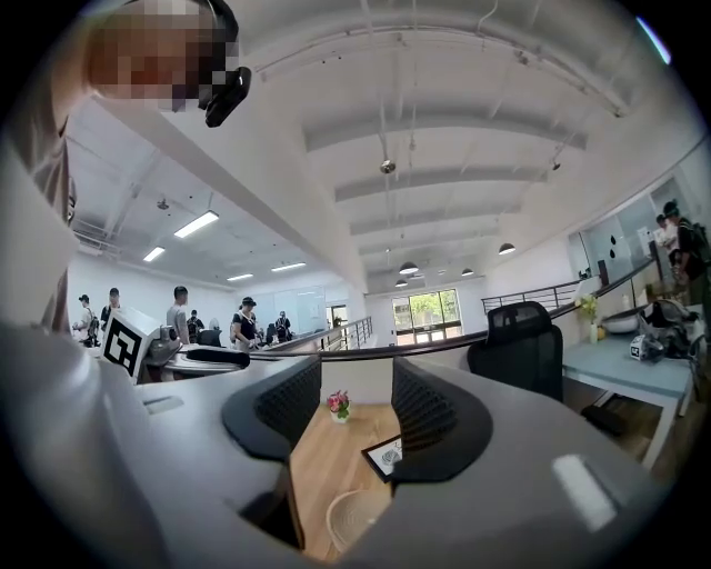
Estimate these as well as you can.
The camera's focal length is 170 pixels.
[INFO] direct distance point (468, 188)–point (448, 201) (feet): 2.1
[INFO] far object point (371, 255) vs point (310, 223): point (371, 255)
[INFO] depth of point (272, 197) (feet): 4.5
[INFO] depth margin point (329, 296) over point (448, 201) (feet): 6.0
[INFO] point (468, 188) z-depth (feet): 11.2
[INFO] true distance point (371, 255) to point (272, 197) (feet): 16.5
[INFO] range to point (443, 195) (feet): 12.2
